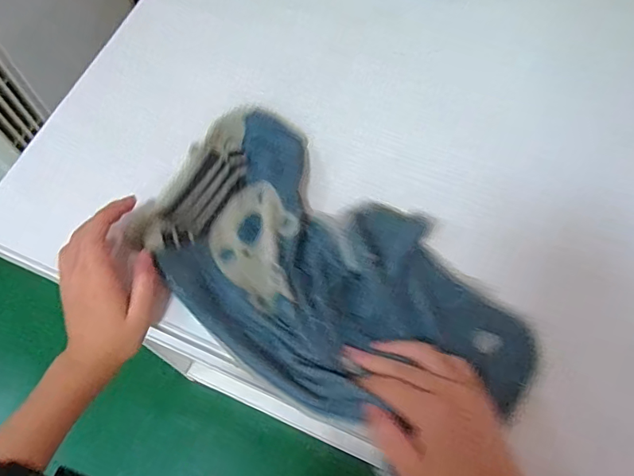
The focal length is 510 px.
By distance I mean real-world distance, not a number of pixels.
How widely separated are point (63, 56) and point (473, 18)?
643mm

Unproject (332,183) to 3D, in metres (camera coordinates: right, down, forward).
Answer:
(0.014, -0.049, 0.454)

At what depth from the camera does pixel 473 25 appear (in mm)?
548

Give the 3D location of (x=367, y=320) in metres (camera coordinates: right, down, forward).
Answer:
(0.038, 0.062, 0.382)

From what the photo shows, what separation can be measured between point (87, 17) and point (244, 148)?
0.554 m

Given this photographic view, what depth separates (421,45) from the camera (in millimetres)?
544

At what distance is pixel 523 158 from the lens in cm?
47.6

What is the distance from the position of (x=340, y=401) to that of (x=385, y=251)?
0.120m

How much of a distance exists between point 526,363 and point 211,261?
250mm

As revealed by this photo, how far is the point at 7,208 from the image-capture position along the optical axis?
0.470 m

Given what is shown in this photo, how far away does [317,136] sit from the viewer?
1.568 feet

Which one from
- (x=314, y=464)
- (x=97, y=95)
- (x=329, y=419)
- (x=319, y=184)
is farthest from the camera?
(x=314, y=464)

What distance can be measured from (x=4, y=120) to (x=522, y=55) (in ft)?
2.449

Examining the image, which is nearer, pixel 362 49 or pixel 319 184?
pixel 319 184

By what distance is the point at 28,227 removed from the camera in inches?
19.69

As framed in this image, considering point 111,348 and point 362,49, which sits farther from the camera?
point 362,49

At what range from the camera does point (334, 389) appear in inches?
13.82

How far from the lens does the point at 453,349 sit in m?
0.379

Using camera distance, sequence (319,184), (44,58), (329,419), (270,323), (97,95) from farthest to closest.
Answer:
(44,58) > (97,95) > (319,184) > (270,323) > (329,419)

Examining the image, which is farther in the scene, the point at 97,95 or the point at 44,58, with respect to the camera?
the point at 44,58

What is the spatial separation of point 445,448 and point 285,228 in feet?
0.645

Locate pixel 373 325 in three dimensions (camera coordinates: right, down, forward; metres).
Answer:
(0.042, 0.065, 0.381)

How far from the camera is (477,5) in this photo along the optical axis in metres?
0.555
